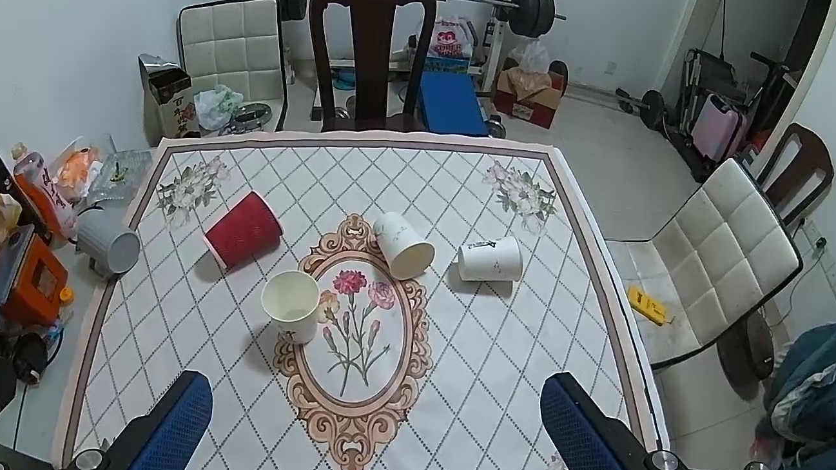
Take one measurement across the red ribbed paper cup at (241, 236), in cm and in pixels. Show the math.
Physical size ~ 11.3 cm
Endpoints: (214, 257), (273, 212)
Size in pixels = sqrt((273 - 214)**2 + (257 - 212)**2) = 74 px
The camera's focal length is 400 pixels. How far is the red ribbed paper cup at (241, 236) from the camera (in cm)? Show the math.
Depth = focal length * physical size / size in pixels = 400 * 11.3 / 74 = 61.1 cm
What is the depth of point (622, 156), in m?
2.113
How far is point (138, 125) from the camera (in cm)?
107.9
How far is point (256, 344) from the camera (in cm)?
53.6
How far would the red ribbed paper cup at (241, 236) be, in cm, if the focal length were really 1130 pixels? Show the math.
Depth = focal length * physical size / size in pixels = 1130 * 11.3 / 74 = 172.6 cm
